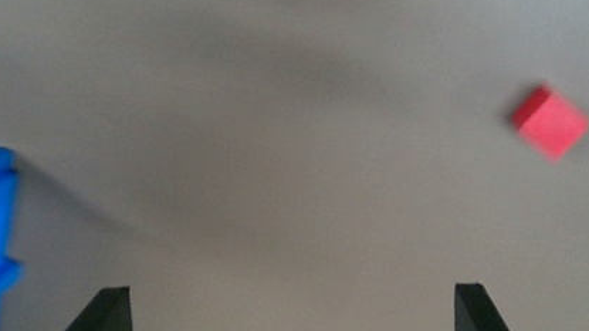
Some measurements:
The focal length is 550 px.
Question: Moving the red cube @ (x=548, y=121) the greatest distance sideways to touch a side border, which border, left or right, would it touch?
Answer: Left

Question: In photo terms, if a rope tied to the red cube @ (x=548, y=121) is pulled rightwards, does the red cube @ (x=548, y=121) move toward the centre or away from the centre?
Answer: Away from the centre

